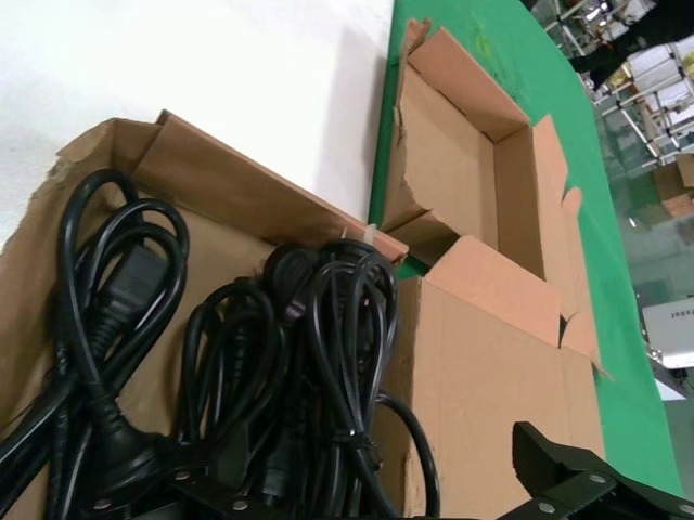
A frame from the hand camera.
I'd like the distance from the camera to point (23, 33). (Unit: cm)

23.1 cm

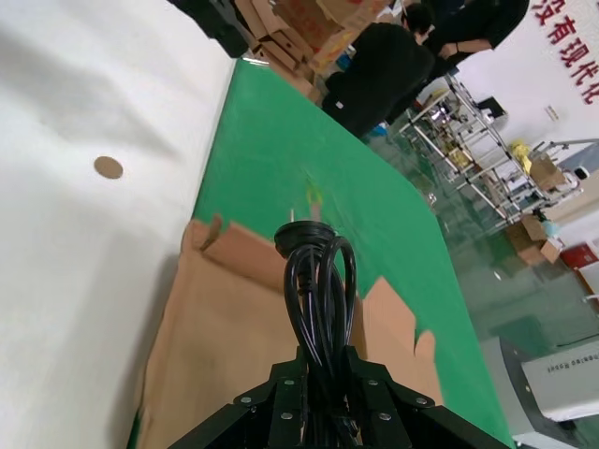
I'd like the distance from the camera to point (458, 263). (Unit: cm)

322.2 cm

